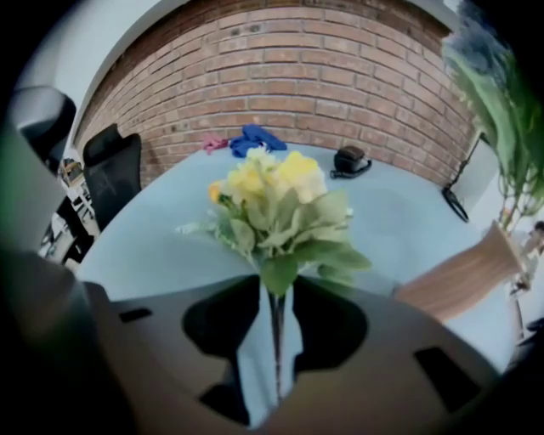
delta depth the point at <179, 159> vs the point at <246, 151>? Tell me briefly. By about 290 mm.
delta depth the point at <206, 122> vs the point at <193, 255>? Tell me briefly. By about 317 mm.
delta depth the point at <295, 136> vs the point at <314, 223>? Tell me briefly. By about 339 mm.
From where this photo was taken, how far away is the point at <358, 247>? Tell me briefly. 152 mm.
